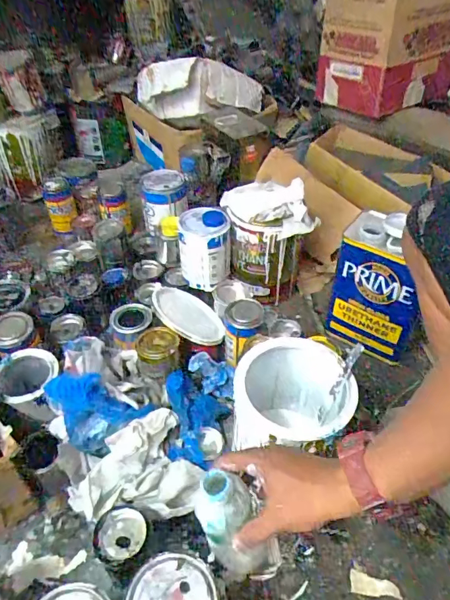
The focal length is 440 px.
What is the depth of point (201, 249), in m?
0.86
